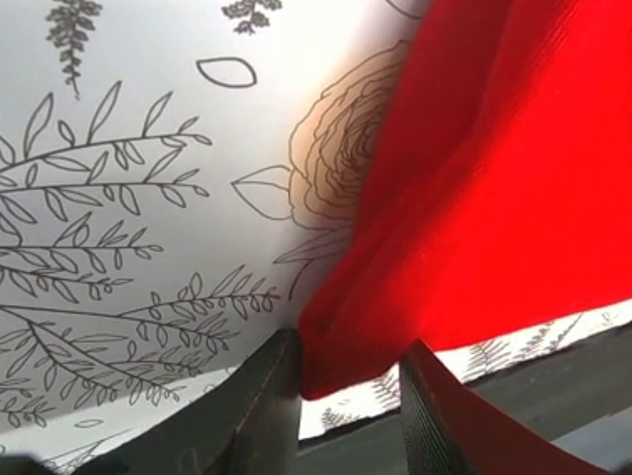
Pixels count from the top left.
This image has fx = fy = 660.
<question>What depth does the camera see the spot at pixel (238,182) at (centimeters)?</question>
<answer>around 10.6 cm</answer>
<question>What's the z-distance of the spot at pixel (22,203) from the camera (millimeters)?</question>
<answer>around 90 mm</answer>
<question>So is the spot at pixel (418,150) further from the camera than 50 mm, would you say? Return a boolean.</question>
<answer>true</answer>
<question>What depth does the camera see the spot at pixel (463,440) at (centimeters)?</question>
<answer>around 8.2 cm</answer>
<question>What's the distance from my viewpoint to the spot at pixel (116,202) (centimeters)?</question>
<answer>around 9.8 cm</answer>
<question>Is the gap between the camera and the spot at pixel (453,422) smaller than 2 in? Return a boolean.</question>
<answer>false</answer>
